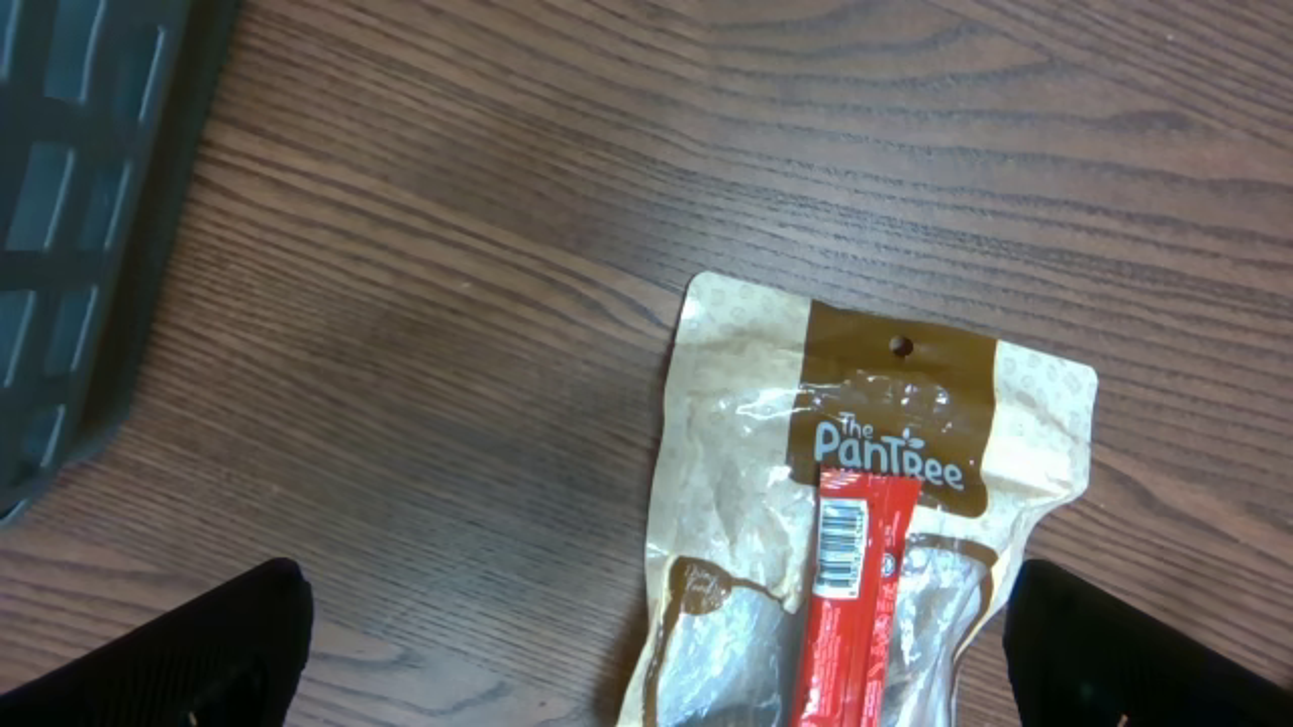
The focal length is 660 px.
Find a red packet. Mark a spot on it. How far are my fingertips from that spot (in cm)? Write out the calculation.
Where the fingertips would meet: pixel (641, 597), depth ≈ 9.5 cm
Red packet: pixel (863, 501), depth ≈ 21.3 cm
Forward = object depth - fingertip depth = 21.3 - 9.5 = 11.8 cm
Right of the fingertips ≈ 7.1 cm
Down from the fingertips ≈ 1.1 cm
Total distance = √(forward² + right² + down²) = √(11.8² + 7.1² + 1.1²) = 13.8 cm
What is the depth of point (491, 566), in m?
0.245
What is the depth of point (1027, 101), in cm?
22.8
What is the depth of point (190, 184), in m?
0.224
